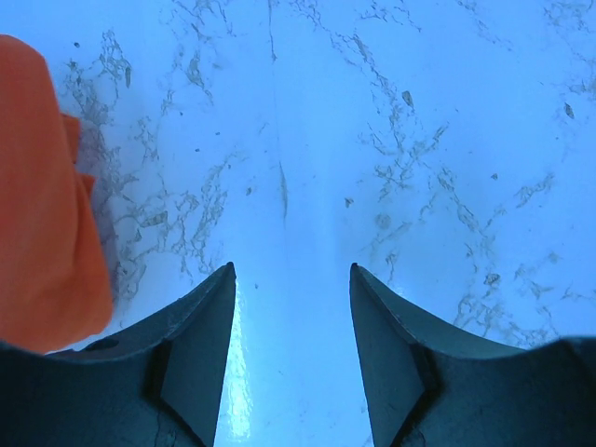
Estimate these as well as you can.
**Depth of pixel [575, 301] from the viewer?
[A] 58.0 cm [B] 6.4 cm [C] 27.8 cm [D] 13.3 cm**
[C] 27.8 cm

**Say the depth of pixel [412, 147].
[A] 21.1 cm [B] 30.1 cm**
[B] 30.1 cm

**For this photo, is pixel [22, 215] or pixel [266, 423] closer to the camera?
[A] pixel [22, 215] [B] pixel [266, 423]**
[A] pixel [22, 215]

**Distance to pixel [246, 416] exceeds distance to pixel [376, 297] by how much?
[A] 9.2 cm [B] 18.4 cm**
[B] 18.4 cm

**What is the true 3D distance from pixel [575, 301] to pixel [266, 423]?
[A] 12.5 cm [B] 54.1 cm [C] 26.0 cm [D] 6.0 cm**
[C] 26.0 cm

